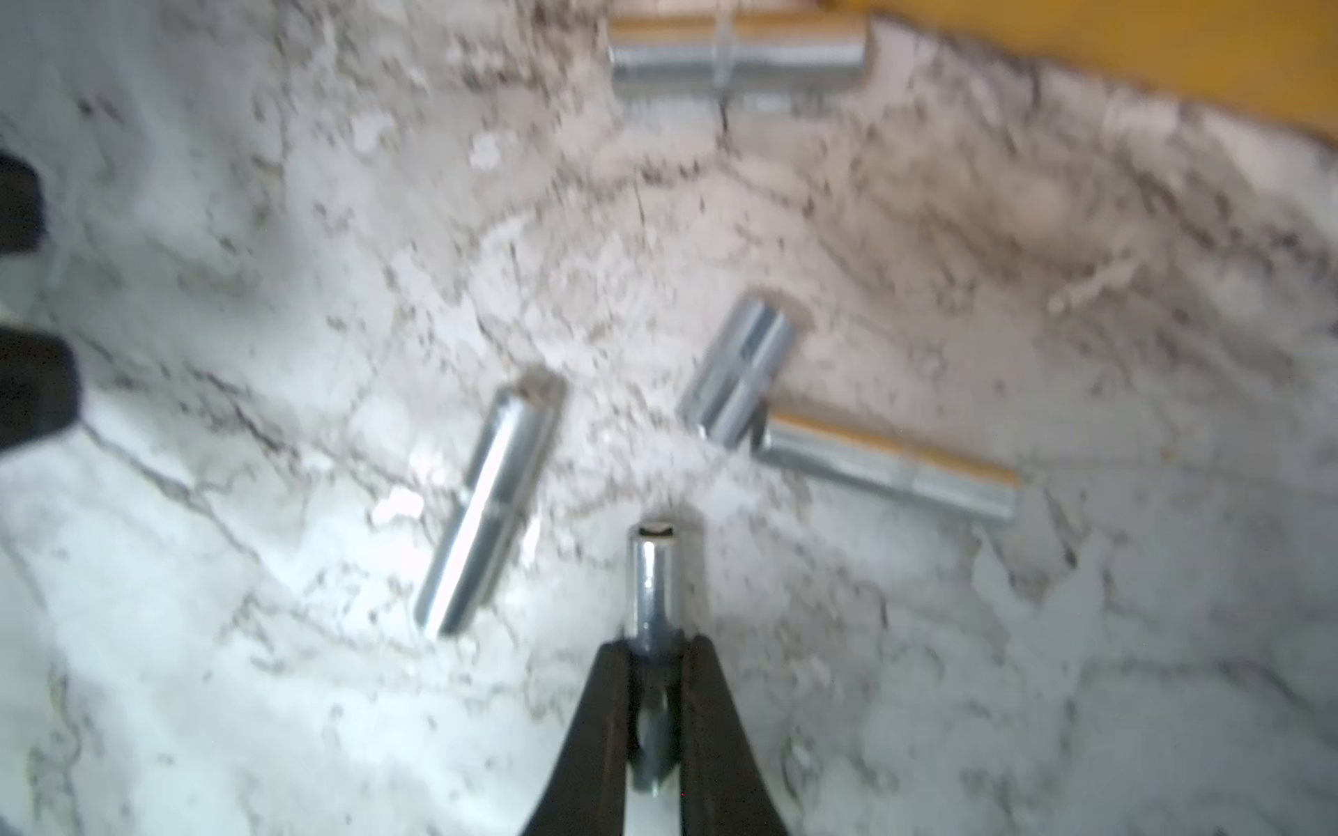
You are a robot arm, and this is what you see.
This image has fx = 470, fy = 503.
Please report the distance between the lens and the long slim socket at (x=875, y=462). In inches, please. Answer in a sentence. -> Seen from the camera, the long slim socket at (x=875, y=462) lies at a depth of 3.5 inches.
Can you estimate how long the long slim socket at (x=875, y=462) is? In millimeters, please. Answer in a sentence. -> Measured end to end, the long slim socket at (x=875, y=462) is approximately 52 millimeters.
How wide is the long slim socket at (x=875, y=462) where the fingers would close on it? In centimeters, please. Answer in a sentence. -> For the long slim socket at (x=875, y=462), the width is 1.0 centimeters.
